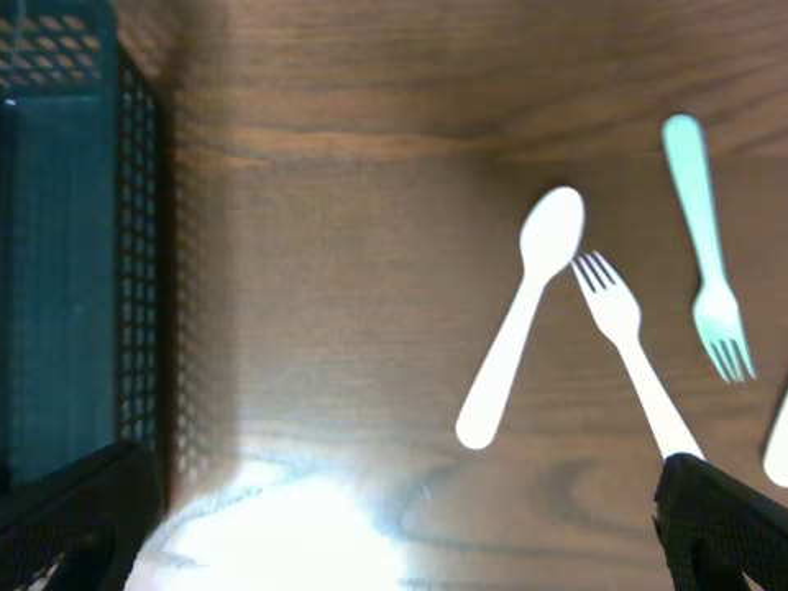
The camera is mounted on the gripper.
After going 100 mm forward, am I still short of the black basket @ (25, 204)? Yes
How far left or right should I steer the arm to line up with the black basket @ (25, 204)? I need it in millimeters. Roughly is fine. 228 mm left
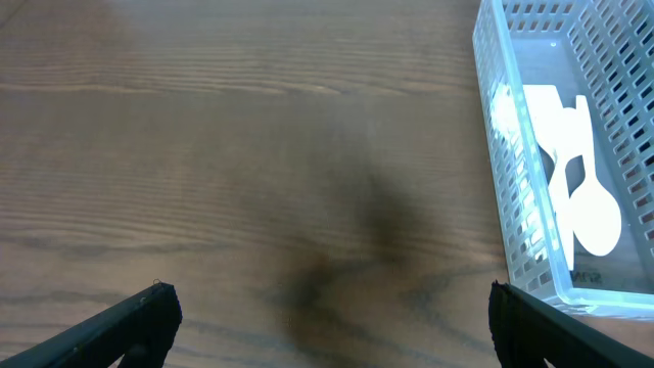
After going 300 mm forward, am I still short of the spoon @ (596, 218)? No
How far left or right should I steer the arm to line up with the spoon @ (596, 218)? I need it in millimeters. Roughly is fine. 221 mm right
